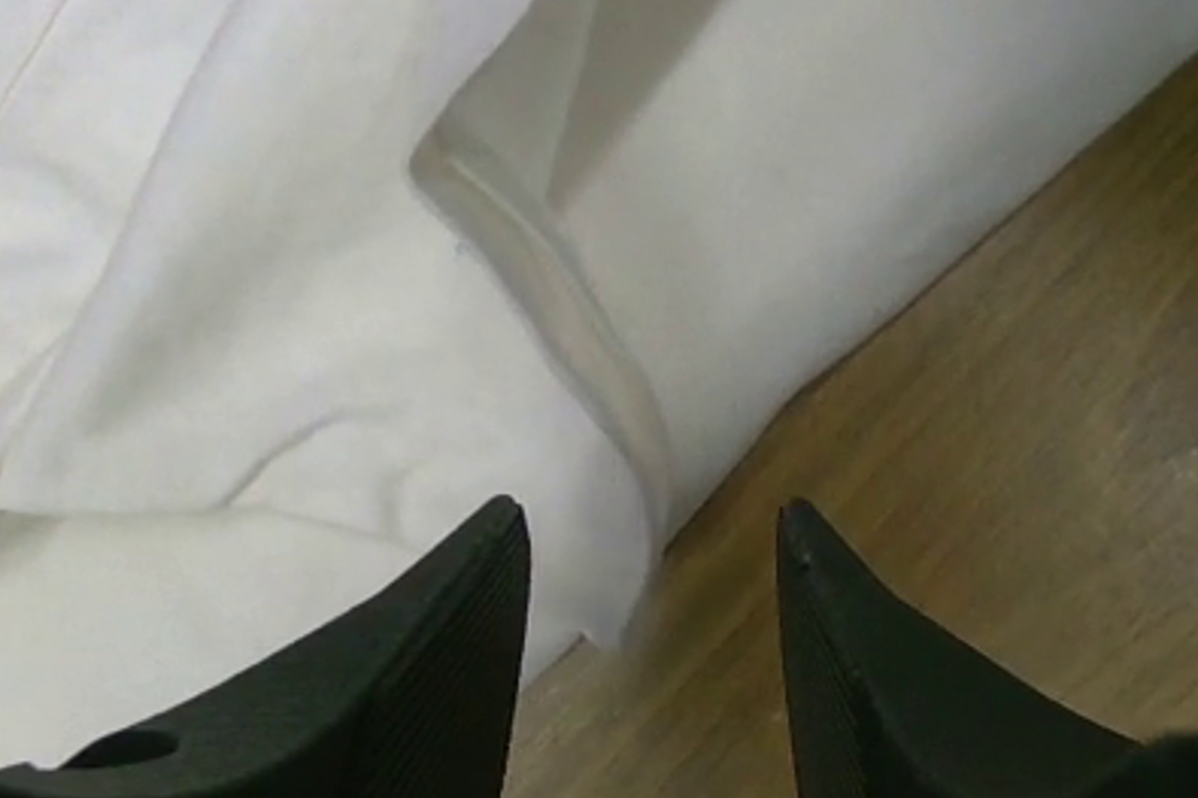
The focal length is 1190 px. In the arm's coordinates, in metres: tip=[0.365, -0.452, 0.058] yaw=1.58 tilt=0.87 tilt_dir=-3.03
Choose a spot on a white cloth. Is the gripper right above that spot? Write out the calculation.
White cloth: at (137, 323)
Spot straight below the gripper: (666, 508)
Offset right in the picture ≈ -0.075 m
Offset up in the picture ≈ 0.027 m
Picture right, in the arm's axes = (cos(yaw), sin(yaw)) = (cos(1.58), sin(1.58)) = (-0.009, 1.000)
Picture up, in the arm's axes = (-sin(yaw), cos(yaw)) = (-1.000, -0.009)
Move = offset right · picture right + offset up · picture up = -0.075 · (-0.009, 1.000) + 0.027 · (-1.000, -0.009) = (-0.026, -0.075) m
Goal = tip + move = (0.365, -0.452) + (-0.026, -0.075) = (0.339, -0.527) m
Length of the move = √((-0.026)² + (-0.075)²) = 0.079 m
Lined up (within 0.02 m)? 0.079 ≥ 0.02, so no
